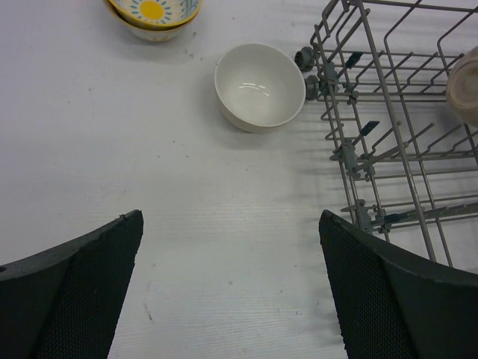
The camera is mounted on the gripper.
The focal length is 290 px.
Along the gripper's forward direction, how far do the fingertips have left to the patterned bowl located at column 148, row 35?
0.297 meters.

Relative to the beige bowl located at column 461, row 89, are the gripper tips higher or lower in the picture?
Lower.

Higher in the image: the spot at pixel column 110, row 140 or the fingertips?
The spot at pixel column 110, row 140.

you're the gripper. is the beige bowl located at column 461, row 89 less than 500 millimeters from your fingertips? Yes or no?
Yes.

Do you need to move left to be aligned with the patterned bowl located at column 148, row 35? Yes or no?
Yes.

